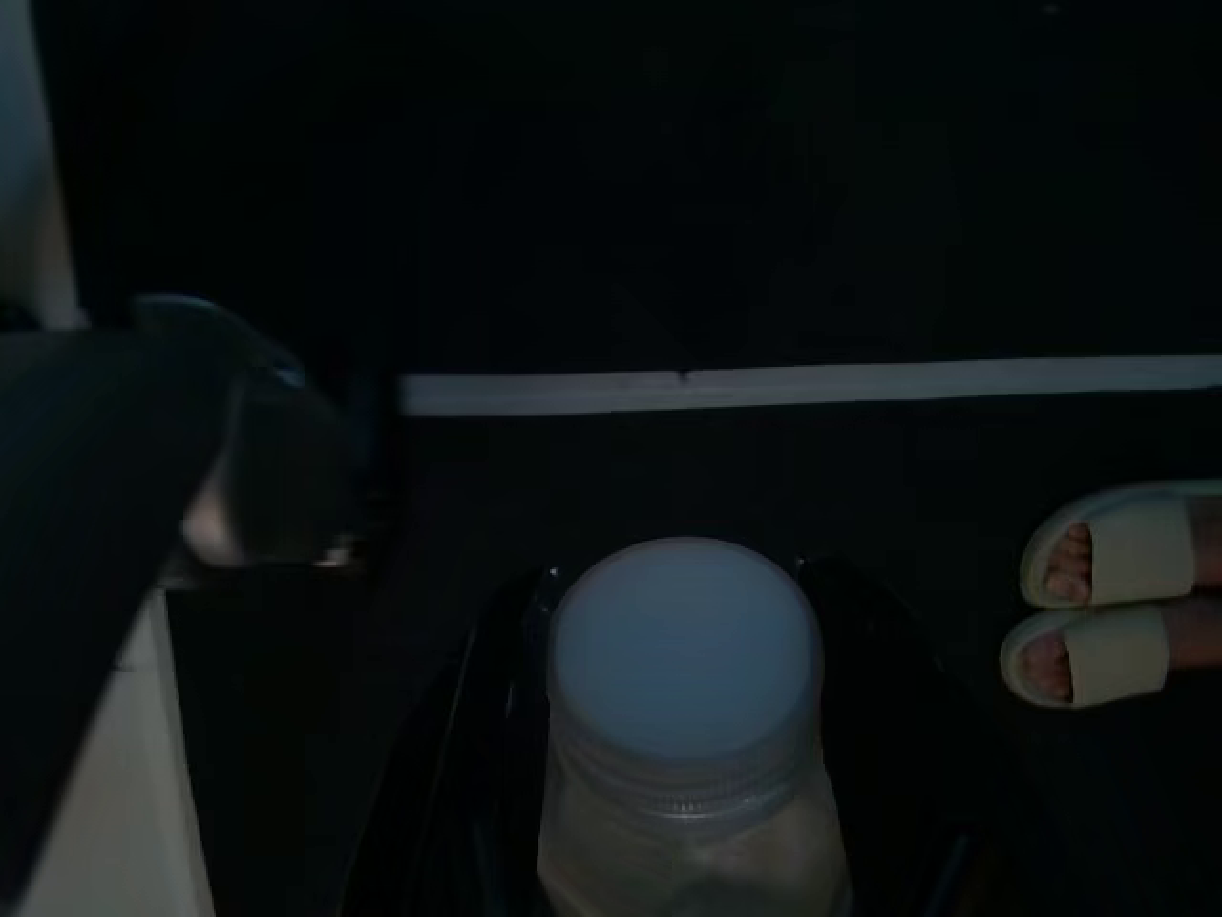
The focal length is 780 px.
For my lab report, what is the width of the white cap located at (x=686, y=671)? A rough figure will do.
1 inch wide.

